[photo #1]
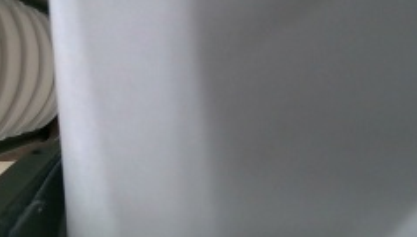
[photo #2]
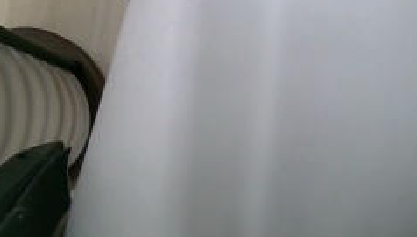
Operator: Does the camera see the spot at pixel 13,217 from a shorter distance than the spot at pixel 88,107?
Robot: Yes
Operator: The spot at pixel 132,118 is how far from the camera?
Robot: ~0.055 meters
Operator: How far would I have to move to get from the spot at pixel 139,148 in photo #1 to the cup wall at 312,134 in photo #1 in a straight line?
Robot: ~0.024 meters
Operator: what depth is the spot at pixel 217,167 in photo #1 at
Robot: ~0.053 meters
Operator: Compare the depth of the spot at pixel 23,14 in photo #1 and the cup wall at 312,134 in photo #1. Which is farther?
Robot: The spot at pixel 23,14 in photo #1
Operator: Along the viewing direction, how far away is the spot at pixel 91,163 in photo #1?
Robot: ~0.058 meters
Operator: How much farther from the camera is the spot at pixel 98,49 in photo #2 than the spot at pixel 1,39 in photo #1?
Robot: 0.088 meters
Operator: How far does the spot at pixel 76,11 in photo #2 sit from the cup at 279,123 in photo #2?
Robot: ~0.221 meters
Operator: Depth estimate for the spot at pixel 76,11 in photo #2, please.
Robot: ~0.238 meters
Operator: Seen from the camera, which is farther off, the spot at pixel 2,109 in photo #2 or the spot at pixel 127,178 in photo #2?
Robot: The spot at pixel 2,109 in photo #2
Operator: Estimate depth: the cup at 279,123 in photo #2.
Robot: ~0.050 meters
